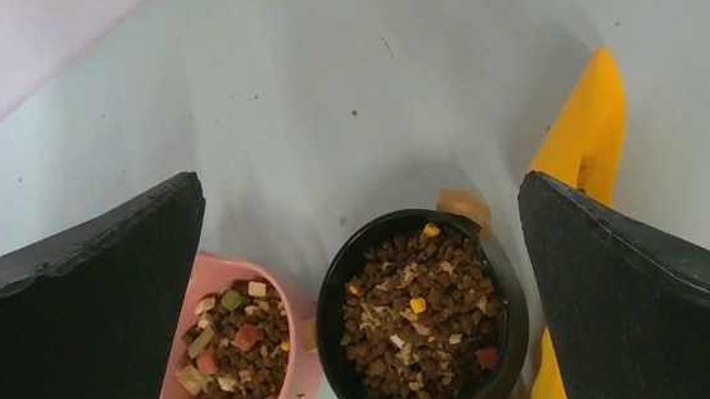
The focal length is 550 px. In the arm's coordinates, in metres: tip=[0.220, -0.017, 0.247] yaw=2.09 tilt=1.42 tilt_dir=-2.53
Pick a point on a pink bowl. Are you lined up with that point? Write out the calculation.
Pink bowl: pixel (218, 270)
Going straight down, the gripper lands at: (562, 312)
Error right in the picture ≈ -0.234 m
Error up in the picture ≈ 0.043 m
Picture right, in the arm's axes = (cos(yaw), sin(yaw)) = (cos(2.09), sin(2.09)) = (-0.496, 0.868)
Picture up, in the arm's axes = (-sin(yaw), cos(yaw)) = (-0.868, -0.496)
Move = error right · picture right + error up · picture up = -0.234 · (-0.496, 0.868) + 0.043 · (-0.868, -0.496) = (0.079, -0.224) m
New position = tip + move = (0.220, -0.017) + (0.079, -0.224) = (0.299, -0.241) m
Distance to move = √(0.079² + (-0.224)²) = 0.238 m
Lined up (within 0.02 m)? 0.238 ≥ 0.02, so no
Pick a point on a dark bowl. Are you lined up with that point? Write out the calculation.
Dark bowl: pixel (400, 221)
Going straight down, the gripper lands at: (562, 312)
Error right in the picture ≈ -0.080 m
Error up in the picture ≈ 0.056 m
Picture right, in the arm's axes = (cos(yaw), sin(yaw)) = (cos(2.09), sin(2.09)) = (-0.496, 0.868)
Picture up, in the arm's axes = (-sin(yaw), cos(yaw)) = (-0.868, -0.496)
Move = error right · picture right + error up · picture up = -0.080 · (-0.496, 0.868) + 0.056 · (-0.868, -0.496) = (-0.009, -0.097) m
New position = tip + move = (0.220, -0.017) + (-0.009, -0.097) = (0.211, -0.114) m
Distance to move = √((-0.009)² + (-0.097)²) = 0.097 m
Lined up (within 0.02 m)? 0.097 ≥ 0.02, so no
